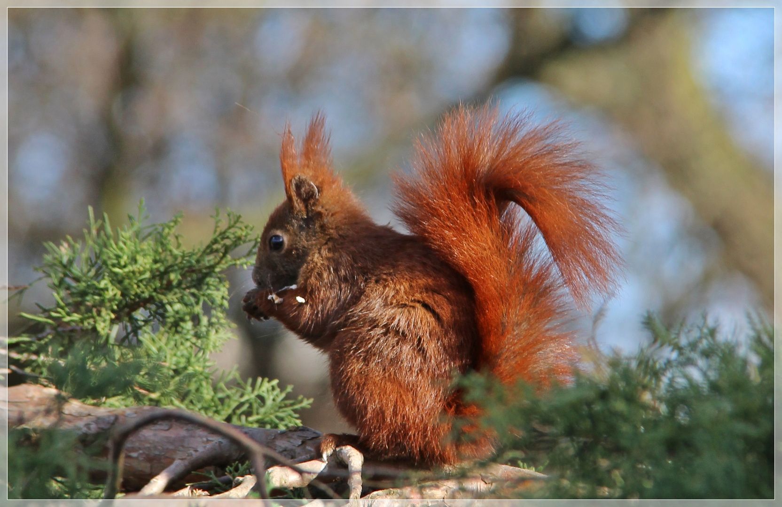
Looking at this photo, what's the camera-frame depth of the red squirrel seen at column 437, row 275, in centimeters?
45.7 centimetres
